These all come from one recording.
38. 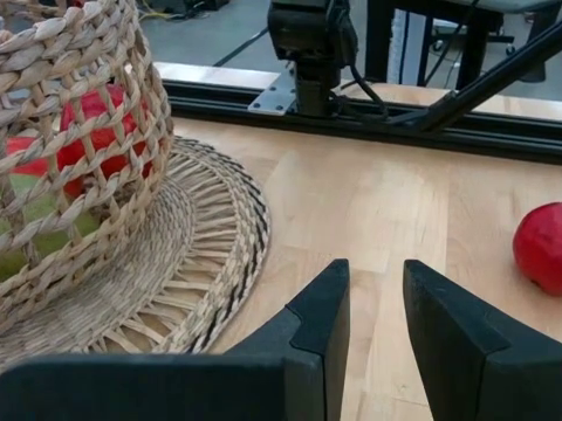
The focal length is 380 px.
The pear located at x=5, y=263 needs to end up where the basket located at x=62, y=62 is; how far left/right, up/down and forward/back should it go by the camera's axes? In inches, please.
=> 1.5 inches to the right; 3.9 inches up; 0.5 inches back.
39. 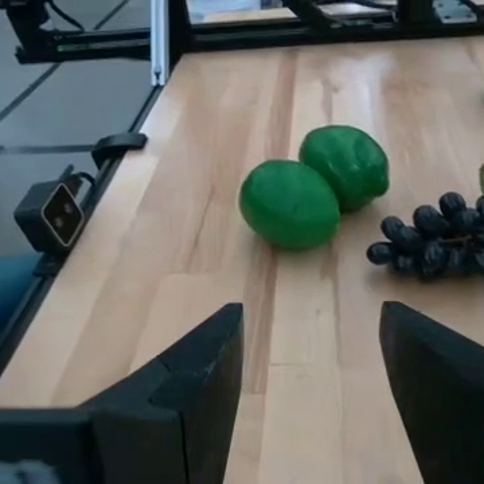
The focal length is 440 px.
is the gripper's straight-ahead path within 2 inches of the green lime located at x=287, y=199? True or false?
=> True.
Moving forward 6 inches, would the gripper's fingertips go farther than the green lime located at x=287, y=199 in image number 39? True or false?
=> False.
